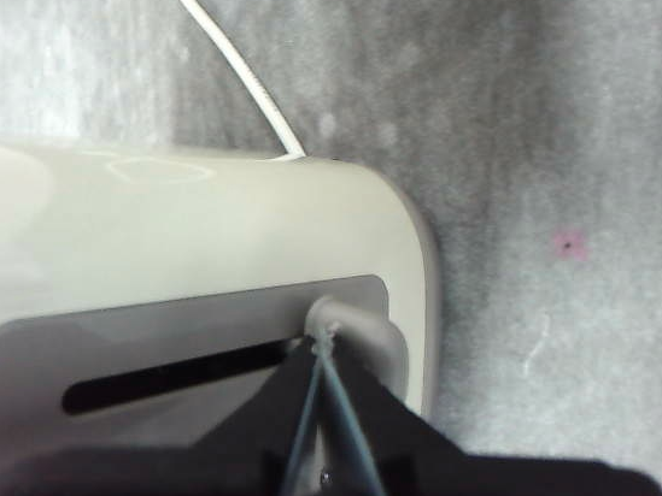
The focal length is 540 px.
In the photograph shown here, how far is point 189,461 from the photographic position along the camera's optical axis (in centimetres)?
5.7

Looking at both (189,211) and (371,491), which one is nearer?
(371,491)

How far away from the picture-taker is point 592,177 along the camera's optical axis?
16.4cm

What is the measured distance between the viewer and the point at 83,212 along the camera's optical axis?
0.12 m

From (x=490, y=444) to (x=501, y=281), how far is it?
60 millimetres

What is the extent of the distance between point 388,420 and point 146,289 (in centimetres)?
5.9

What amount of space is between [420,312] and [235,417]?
0.10 m

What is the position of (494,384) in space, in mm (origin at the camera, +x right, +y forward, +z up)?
(58, 194, -49)

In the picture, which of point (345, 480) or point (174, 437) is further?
point (174, 437)

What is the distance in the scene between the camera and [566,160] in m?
0.17

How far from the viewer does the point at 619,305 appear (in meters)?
0.16

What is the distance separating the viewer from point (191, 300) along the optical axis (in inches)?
4.84

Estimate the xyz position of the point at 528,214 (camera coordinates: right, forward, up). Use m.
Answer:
(0.065, 0.180, 0.011)

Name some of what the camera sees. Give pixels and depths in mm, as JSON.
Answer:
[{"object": "grey button", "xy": [344, 324], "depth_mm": 136}]

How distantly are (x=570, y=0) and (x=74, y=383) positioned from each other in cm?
17.0

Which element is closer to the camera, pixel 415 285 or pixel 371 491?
pixel 371 491

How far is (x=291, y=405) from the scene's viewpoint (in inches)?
3.68

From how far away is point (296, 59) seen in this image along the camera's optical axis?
0.869 ft
